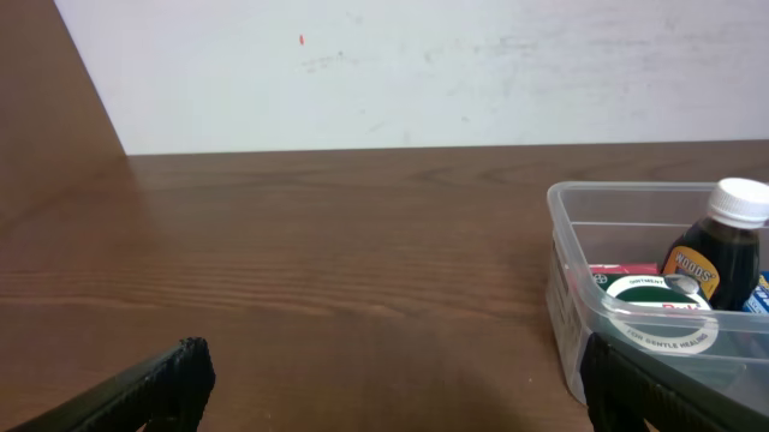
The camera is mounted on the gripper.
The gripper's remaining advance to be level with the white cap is 14.1 centimetres.
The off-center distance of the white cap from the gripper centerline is 21.0 centimetres right.
